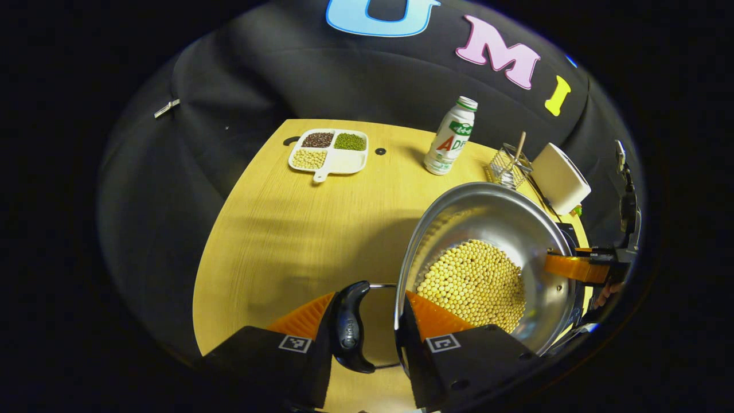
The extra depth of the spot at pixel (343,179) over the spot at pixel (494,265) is 0.141m.
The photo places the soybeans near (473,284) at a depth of 0.183m.
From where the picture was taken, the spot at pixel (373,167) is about 0.374m away.
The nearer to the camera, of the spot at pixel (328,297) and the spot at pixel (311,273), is the spot at pixel (328,297).
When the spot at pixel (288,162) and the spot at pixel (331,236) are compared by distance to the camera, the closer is the spot at pixel (331,236).
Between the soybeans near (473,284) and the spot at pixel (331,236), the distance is 0.213m.
